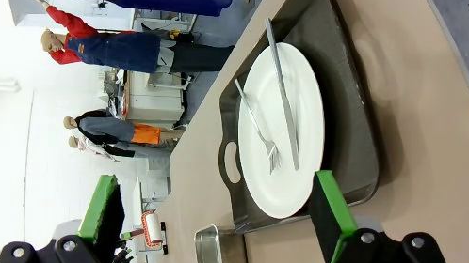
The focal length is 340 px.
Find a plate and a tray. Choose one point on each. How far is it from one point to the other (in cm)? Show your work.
Plate: at (281, 192), depth ≈ 48.0 cm
Tray: at (308, 23), depth ≈ 45.4 cm
Offset in the image plane ≈ 24.3 cm
Depth offset = 48.0 − 45.4 = 2.6 cm
Straight-line distance = √(offset in the image plane² + depth offset²) = √(24.3² + 2.6²) = 24.4 cm
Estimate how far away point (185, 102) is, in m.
4.84
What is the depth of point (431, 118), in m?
0.27
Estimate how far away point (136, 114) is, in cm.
452.6
